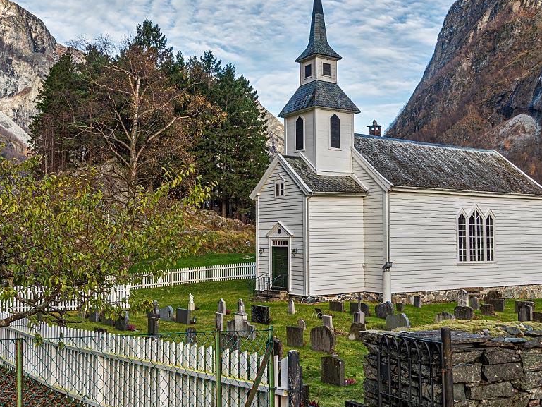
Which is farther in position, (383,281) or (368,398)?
(383,281)

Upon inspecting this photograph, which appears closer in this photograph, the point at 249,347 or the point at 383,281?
the point at 249,347

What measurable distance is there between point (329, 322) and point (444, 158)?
663 inches

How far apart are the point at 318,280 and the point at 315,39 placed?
11.8 metres

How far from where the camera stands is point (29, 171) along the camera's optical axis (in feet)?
27.2

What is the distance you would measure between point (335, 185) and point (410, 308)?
6031mm

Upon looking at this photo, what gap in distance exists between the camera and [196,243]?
26.3 ft

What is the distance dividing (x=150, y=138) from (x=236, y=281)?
10.9 metres

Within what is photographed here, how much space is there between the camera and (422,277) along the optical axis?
82.4 feet

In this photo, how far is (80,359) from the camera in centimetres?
858

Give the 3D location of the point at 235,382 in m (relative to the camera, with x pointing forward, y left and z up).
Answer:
(6.04, 0.41, -2.00)

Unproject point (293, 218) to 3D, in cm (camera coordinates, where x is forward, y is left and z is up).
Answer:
(2392, -95, -64)

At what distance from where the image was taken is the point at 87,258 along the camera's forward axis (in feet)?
22.0

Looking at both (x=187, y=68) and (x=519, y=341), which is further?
(x=187, y=68)

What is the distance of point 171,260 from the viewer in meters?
7.92

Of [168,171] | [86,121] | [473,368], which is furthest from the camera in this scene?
[86,121]

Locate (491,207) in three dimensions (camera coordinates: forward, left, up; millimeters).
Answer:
(28207, -10929, -178)

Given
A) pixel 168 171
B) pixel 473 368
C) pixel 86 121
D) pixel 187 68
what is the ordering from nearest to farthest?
pixel 473 368 < pixel 168 171 < pixel 86 121 < pixel 187 68

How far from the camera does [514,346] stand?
22.9 feet

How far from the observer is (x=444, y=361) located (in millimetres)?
6408

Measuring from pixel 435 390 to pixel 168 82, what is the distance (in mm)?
39567

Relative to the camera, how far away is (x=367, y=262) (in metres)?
24.7

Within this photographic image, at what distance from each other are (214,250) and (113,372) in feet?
101
